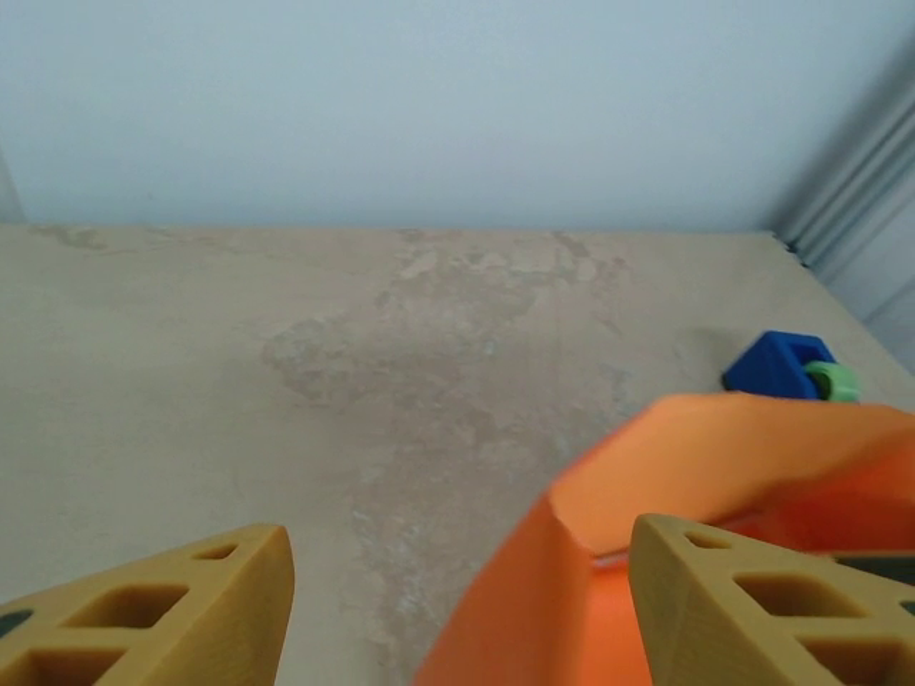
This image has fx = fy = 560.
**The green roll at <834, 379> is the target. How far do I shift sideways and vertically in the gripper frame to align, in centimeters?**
Right 29.1 cm, then down 14.2 cm.

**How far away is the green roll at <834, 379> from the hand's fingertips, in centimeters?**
44.3 cm.

